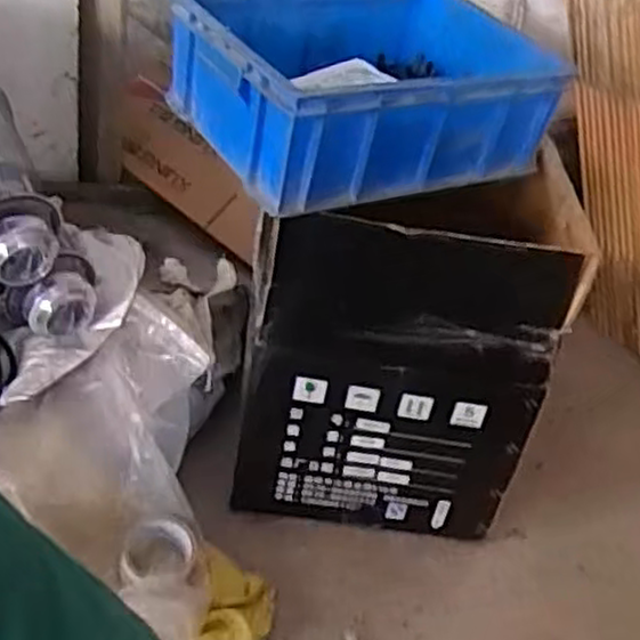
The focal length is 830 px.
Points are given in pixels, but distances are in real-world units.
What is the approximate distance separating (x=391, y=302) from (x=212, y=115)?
0.946ft

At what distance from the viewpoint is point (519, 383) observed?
3.165ft

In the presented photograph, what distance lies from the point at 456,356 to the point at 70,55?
32.11 inches

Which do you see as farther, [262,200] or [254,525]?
[254,525]

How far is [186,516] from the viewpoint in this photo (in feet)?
3.436

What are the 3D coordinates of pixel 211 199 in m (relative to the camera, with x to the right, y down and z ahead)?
(-0.193, -0.215, 1.454)

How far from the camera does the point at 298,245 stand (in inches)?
34.44

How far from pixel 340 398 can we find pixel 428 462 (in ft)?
0.489

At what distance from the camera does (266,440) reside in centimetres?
104.9

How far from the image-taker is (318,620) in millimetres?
1038

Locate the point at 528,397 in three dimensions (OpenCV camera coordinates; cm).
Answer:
(24.2, 8.8, 98.0)

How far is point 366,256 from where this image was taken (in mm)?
882

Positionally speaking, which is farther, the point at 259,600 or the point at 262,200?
the point at 259,600

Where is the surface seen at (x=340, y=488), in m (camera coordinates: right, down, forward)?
(0.026, 0.214, 1.097)

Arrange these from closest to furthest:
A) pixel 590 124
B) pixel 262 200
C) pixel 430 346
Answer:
pixel 262 200, pixel 430 346, pixel 590 124

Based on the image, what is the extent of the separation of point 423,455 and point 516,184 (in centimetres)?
35.0

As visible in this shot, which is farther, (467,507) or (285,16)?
(467,507)

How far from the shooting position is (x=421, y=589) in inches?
43.06

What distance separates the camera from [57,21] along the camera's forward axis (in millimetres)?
1234

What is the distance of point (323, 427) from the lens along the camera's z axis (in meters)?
1.025

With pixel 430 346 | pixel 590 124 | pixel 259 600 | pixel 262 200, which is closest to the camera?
pixel 262 200

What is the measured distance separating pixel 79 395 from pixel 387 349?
1.299 ft

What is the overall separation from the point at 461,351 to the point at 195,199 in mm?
696
